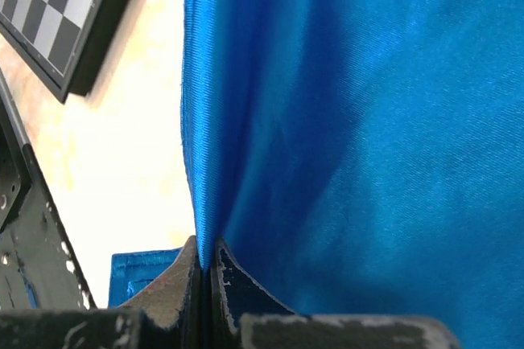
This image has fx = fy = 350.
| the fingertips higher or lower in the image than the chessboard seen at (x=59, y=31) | lower |
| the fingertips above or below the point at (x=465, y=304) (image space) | above |
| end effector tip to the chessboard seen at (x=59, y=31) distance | 214 millimeters |
